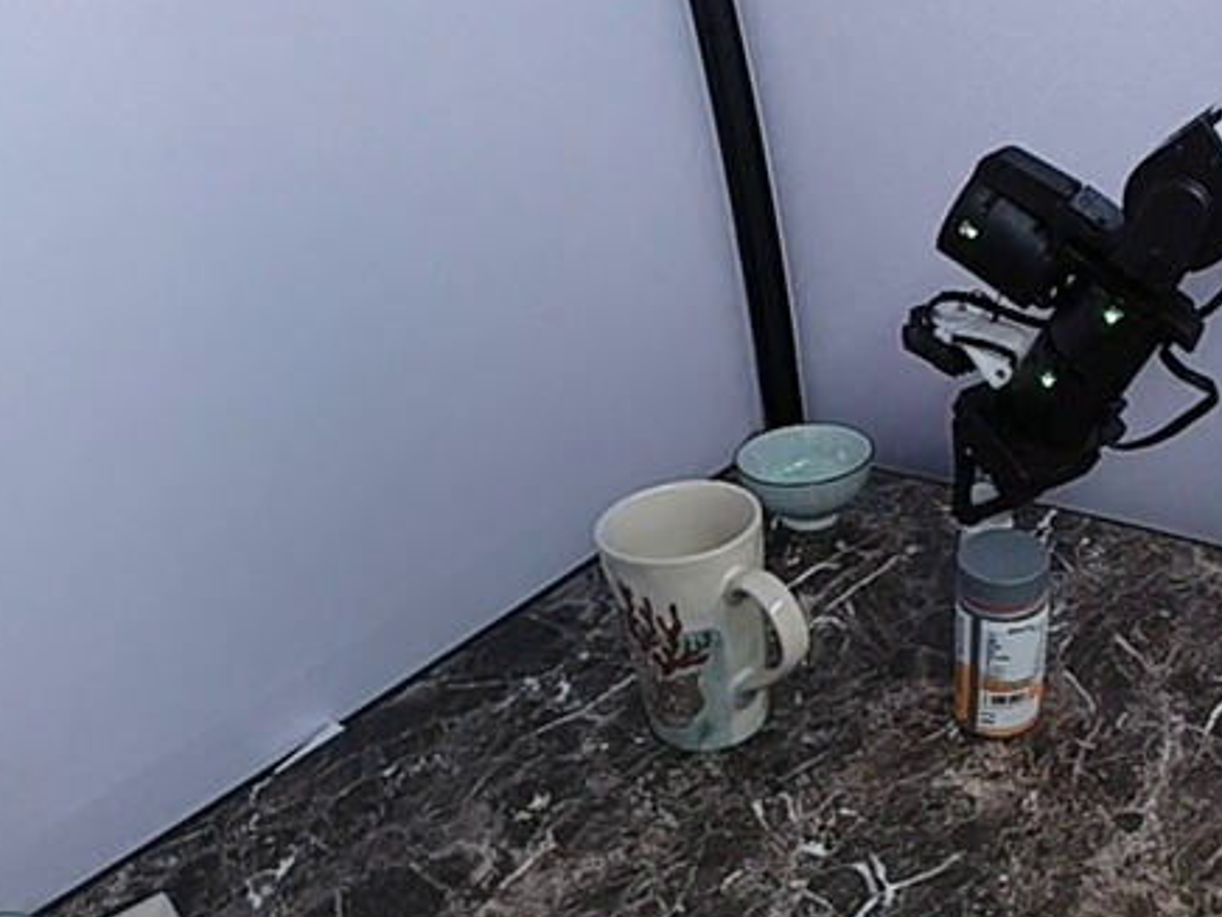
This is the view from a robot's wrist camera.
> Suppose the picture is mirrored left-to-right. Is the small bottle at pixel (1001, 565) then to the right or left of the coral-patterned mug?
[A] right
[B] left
[B] left
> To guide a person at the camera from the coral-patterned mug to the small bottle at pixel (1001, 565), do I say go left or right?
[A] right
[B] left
[A] right
